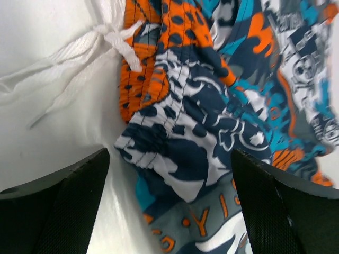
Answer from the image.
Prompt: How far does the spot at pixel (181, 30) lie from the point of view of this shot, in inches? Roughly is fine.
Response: 6

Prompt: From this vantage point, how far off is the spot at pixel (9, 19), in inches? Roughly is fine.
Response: 5

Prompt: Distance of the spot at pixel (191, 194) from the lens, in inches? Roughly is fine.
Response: 5

